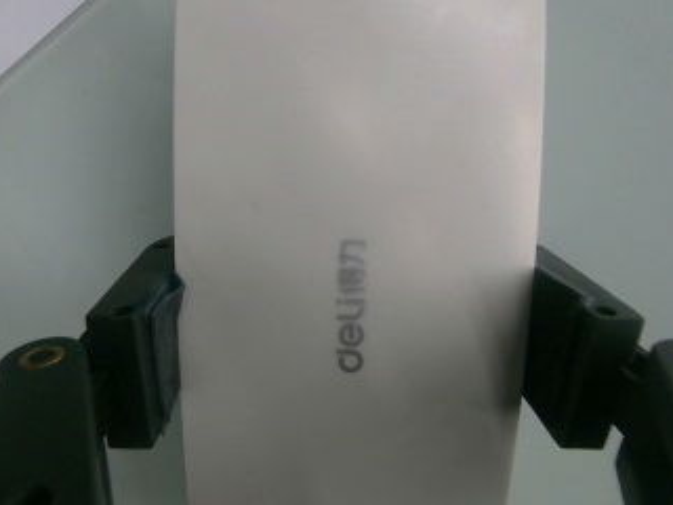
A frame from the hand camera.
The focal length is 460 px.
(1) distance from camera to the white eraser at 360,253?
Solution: Around 0.082 m
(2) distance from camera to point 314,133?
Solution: Around 0.080 m
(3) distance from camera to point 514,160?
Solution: Around 0.083 m
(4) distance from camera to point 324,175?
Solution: Around 0.081 m
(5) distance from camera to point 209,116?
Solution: Around 0.078 m
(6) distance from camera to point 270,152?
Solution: Around 0.080 m
